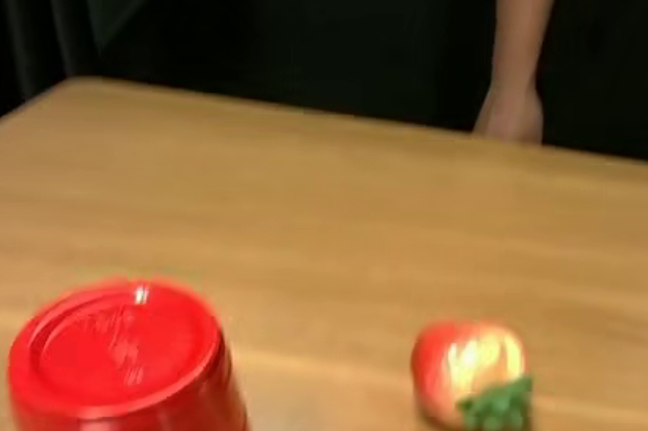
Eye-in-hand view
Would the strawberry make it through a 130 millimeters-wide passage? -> yes
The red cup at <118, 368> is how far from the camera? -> about 181 millimeters
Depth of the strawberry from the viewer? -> about 293 millimeters
